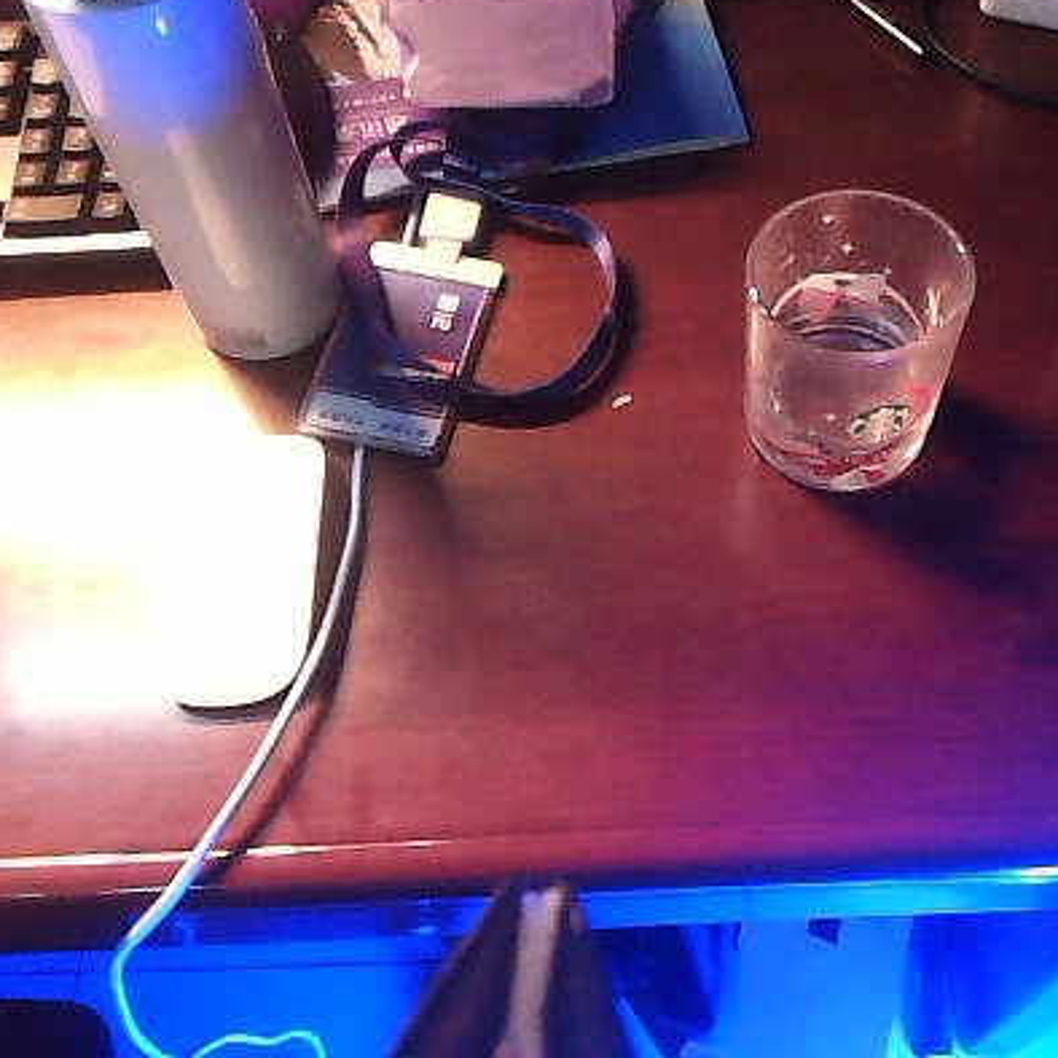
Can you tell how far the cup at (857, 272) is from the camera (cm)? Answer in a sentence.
Looking through the camera, the cup at (857, 272) is about 45.6 cm away.

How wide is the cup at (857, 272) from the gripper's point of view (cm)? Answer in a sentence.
The width of the cup at (857, 272) is 7.1 cm.

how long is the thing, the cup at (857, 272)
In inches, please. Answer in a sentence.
The maximum extent of the cup at (857, 272) is roughly 4.5 in.

